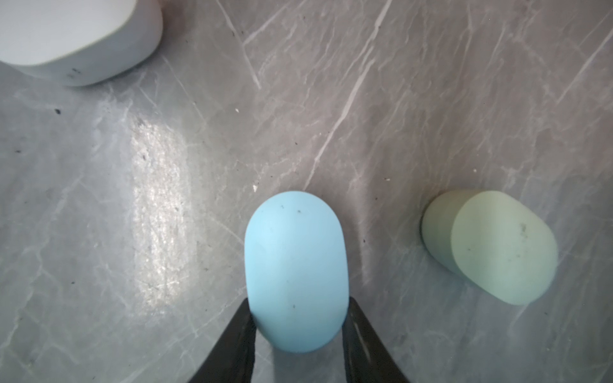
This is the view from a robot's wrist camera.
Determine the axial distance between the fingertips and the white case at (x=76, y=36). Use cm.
2.8
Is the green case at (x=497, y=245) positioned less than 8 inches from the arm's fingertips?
yep
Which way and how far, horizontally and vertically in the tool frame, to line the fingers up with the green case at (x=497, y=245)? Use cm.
right: 8.9 and up: 2.3
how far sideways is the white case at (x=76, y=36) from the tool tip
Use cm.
left: 7.6
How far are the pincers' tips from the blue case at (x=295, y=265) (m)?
0.028
